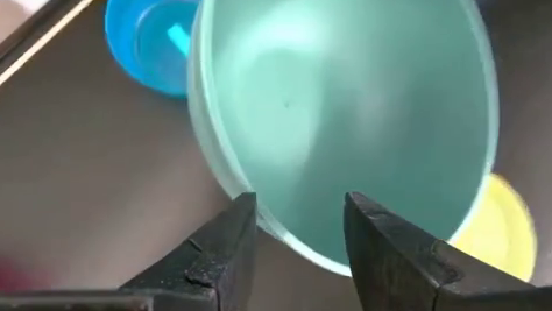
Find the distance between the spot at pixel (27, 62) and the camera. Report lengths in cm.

31.7cm

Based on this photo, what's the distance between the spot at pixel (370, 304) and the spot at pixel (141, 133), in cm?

27.6cm

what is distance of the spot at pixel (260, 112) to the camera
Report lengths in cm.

18.7cm

